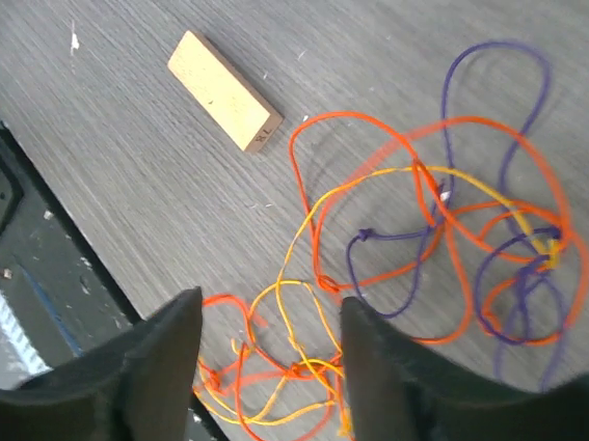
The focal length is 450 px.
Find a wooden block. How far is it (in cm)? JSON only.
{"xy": [232, 101], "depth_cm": 23.6}
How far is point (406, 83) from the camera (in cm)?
20.4
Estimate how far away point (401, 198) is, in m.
0.210
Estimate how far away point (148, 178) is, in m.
0.292
